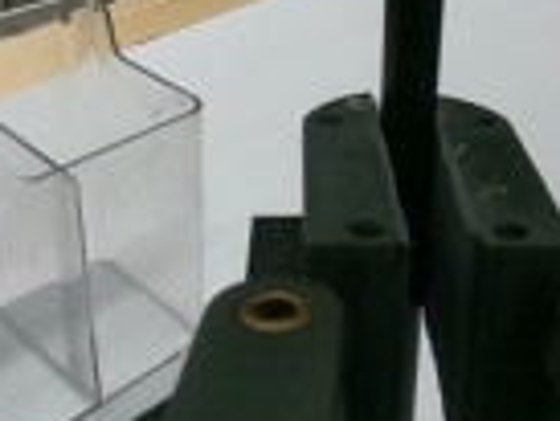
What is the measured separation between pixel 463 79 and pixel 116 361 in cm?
25.4

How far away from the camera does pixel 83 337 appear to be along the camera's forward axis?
25.0 centimetres

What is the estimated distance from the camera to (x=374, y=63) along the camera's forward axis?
18.07 inches

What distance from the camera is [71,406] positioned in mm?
260

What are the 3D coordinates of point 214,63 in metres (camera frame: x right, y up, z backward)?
(-0.033, 0.076, -0.455)

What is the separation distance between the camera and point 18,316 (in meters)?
0.228

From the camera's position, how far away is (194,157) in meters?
0.250

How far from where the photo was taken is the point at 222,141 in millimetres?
395

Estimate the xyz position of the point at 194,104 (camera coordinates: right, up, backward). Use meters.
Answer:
(-0.023, 0.030, -0.245)

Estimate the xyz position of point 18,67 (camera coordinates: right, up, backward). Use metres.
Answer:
(-0.077, 0.043, -0.265)

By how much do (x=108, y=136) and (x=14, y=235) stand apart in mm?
74

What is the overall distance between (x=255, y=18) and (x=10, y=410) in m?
0.313

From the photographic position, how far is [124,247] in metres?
0.247

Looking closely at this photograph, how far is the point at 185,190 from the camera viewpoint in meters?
0.254

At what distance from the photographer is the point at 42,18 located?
0.859ft

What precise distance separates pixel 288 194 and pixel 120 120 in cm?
10.1

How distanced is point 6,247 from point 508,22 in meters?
0.377

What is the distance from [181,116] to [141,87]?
0.097 feet
